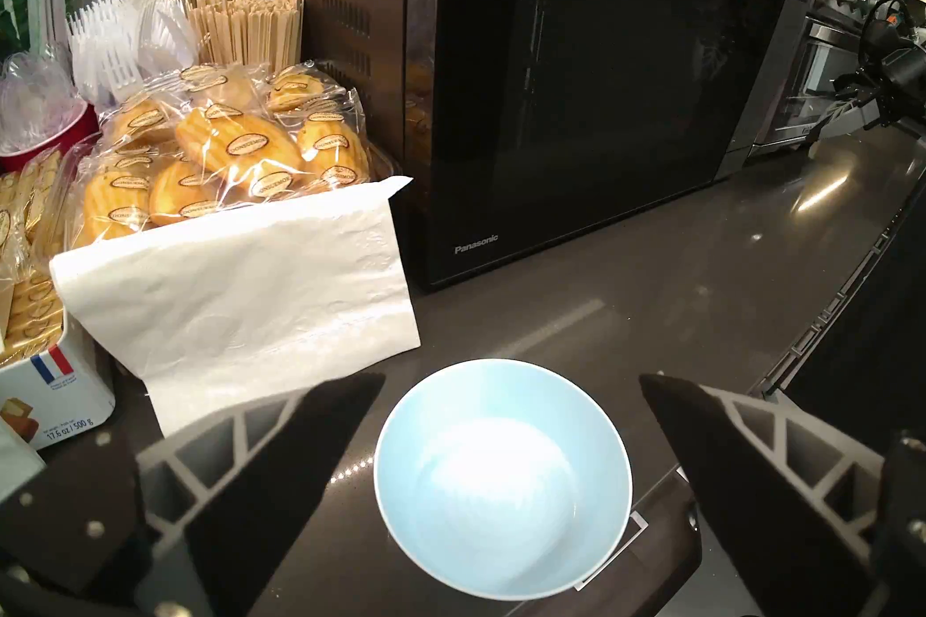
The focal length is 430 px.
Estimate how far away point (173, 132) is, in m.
0.238
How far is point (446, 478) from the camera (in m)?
0.226
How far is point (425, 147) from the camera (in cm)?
25.7
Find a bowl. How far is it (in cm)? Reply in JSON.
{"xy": [503, 481], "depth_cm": 22.8}
